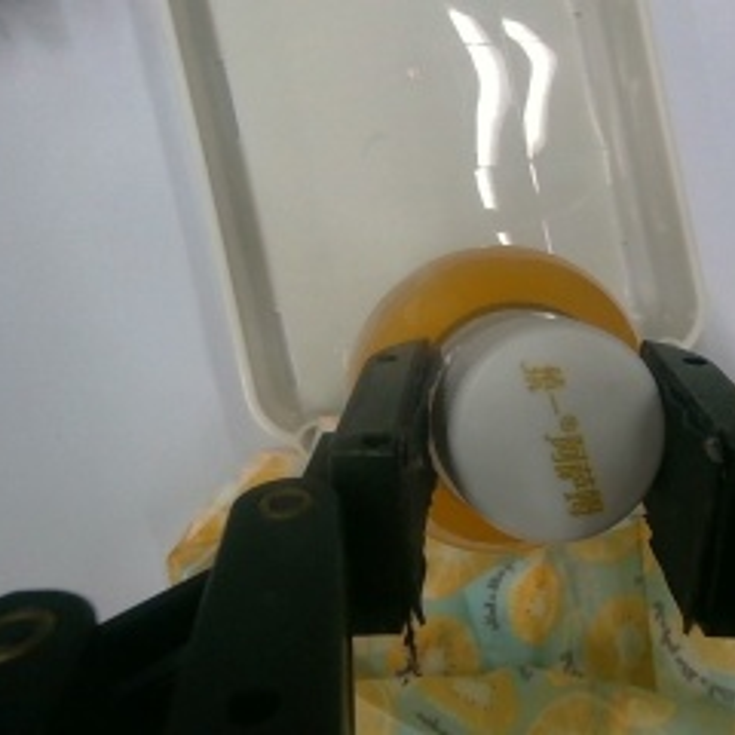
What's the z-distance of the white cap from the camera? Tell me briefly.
I'd say 9 centimeters.

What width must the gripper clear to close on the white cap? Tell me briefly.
Close to 3 centimeters.

